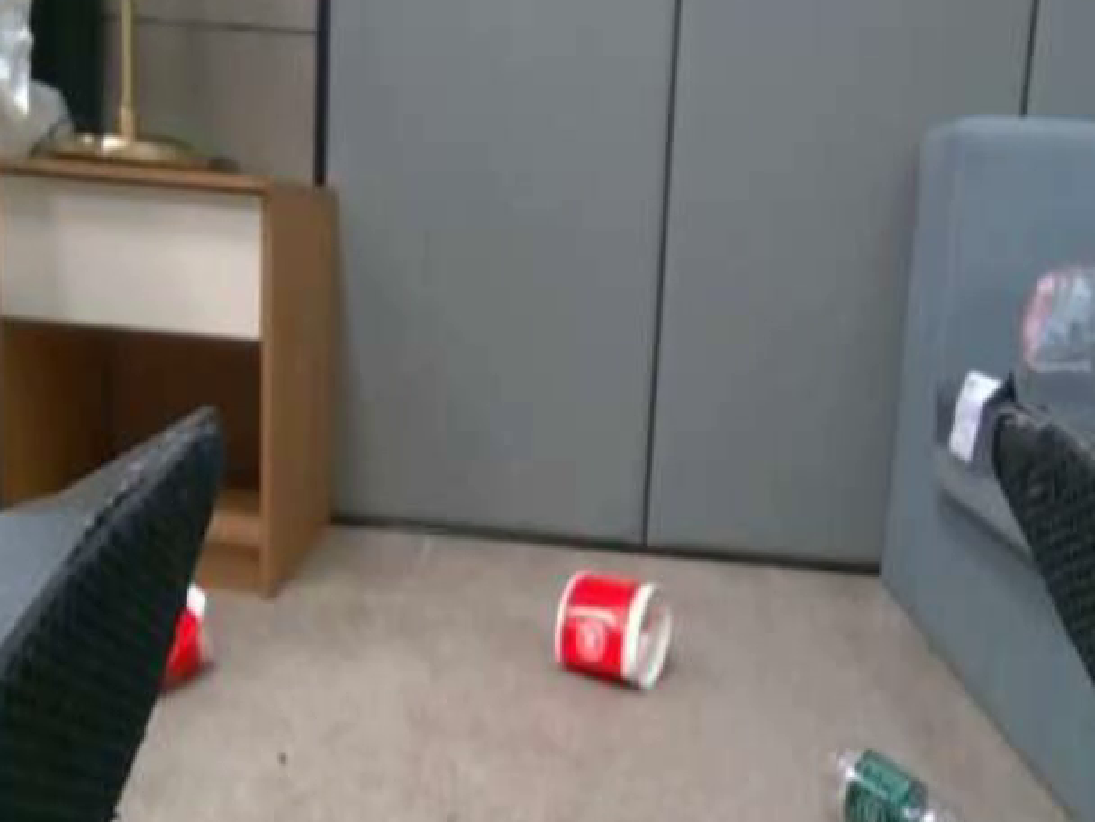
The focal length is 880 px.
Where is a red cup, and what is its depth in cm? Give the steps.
Location: (615, 621)
Edges: (556, 613), (668, 641)
Apparent size = sqrt((668 - 556)^2 + (641 - 613)^2) = 115 px
True size: about 15.1 cm
Depth = focal length * true size / apparent size = 880 * 15.1 / 115 = 115.5 cm
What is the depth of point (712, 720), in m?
0.988
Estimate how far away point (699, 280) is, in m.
1.435
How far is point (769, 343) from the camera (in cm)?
144.2
